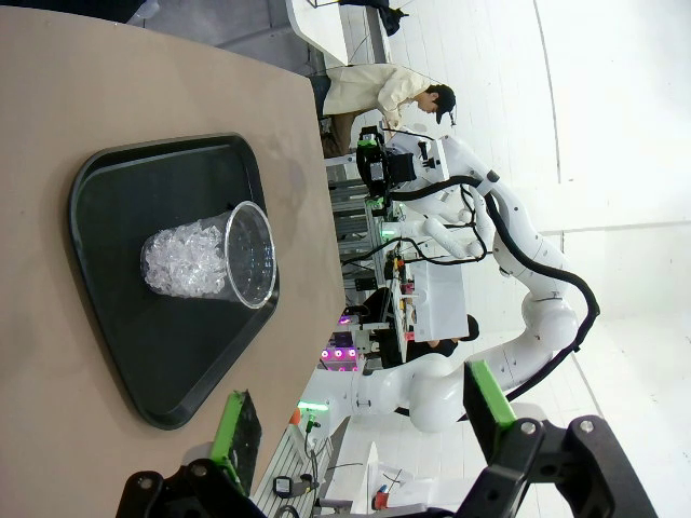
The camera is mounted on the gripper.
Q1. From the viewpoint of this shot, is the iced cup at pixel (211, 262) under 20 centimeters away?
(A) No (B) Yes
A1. A

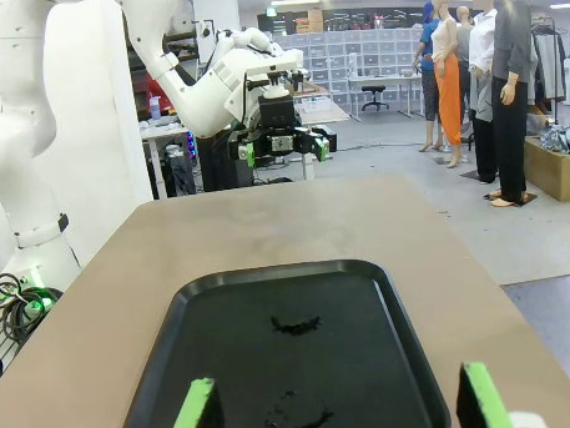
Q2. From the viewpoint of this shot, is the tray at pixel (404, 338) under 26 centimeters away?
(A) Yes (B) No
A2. B

